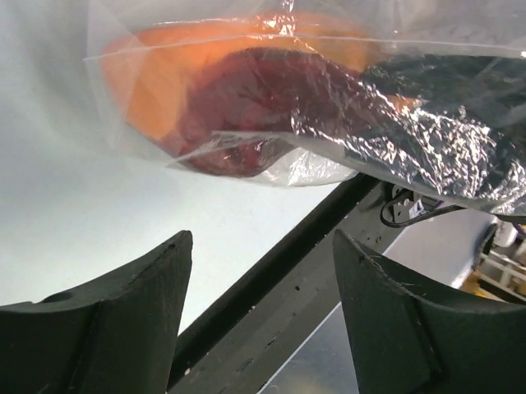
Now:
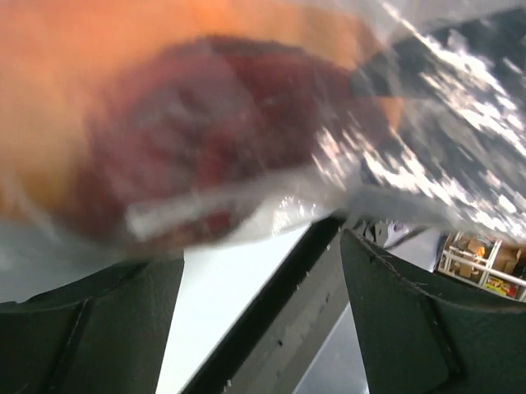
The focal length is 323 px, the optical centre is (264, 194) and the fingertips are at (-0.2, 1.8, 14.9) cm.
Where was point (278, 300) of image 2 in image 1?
[298, 251]
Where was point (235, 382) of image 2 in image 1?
[257, 309]
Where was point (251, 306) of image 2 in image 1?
[275, 248]
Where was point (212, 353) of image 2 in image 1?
[239, 278]
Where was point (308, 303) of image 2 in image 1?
[325, 261]
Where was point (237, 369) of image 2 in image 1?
[260, 299]
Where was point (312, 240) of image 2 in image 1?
[339, 200]
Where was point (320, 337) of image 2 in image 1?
[334, 295]
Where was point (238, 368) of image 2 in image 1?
[261, 298]
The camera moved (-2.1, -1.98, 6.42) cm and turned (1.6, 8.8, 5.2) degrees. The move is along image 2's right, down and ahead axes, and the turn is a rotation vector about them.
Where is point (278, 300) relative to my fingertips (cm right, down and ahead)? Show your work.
Same point in image 1: (298, 251)
Lens distortion: small
Corrected for the turn = (298, 251) rotated by (-1.6, -8.8, -5.2) degrees = (254, 259)
Shift in y = 259 - 300 = -41 px
Pixels from centre = 259 - 194 = 65 px
Depth = (focal length * move down - pixels from centre * move ahead) / shift = (323 * (-1.98) - 65 * 6.42) / (-41) = (-639.54 - 417.3) / (-41) = -1056.84 / (-41) = 25.8 cm
Right of the camera = (x - centre x) * depth / focal length = (278 - 264) * 25.8 / 323 = 1.1 cm
Down from the camera = (y - centre y) * depth / focal length = (300 - 194) * 25.8 / 323 = 8.5 cm
From the fingertips = (right, down, depth) - fingertips = (1.1, 8.5, 25.8) - (-0.2, 1.8, 14.9) = (1.3, 6.7, 10.9) cm
Would the fingertips close on that exact spot? no
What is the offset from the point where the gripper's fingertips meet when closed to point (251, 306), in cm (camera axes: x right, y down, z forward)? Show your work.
Same point in image 1: (275, 248)
Lens distortion: small
Corrected for the turn = (275, 248) rotated by (-1.6, -8.8, -5.2) degrees = (231, 259)
Shift in y = 259 - 306 = -47 px
Pixels from centre = 259 - 194 = 65 px
Depth = (focal length * move down - pixels from centre * move ahead) / shift = (323 * (-1.98) - 65 * 6.42) / (-47) = (-639.54 - 417.3) / (-47) = -1056.84 / (-47) = 22.5 cm
Right of the camera = (x - centre x) * depth / focal length = (251 - 264) * 22.5 / 323 = -0.9 cm
Down from the camera = (y - centre y) * depth / focal length = (306 - 194) * 22.5 / 323 = 7.8 cm
From the fingertips = (right, down, depth) - fingertips = (-0.9, 7.8, 22.5) - (-0.2, 1.8, 14.9) = (-0.7, 6.0, 7.6) cm
Would the fingertips close on that exact spot? no
